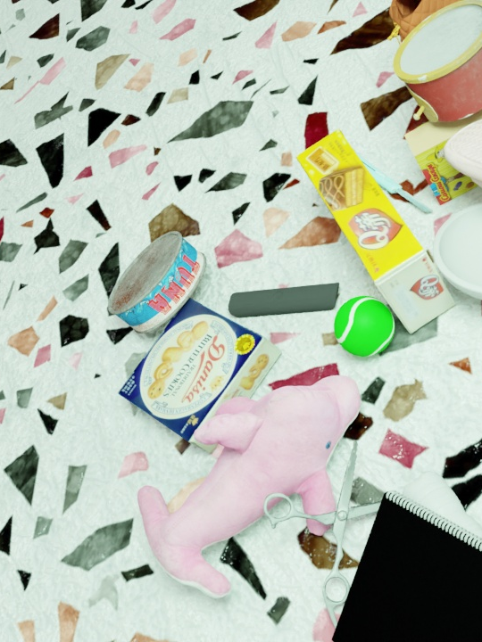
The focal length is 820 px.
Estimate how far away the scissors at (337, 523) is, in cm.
77.1
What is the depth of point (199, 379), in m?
0.930
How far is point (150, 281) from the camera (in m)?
1.001
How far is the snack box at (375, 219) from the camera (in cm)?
90.8
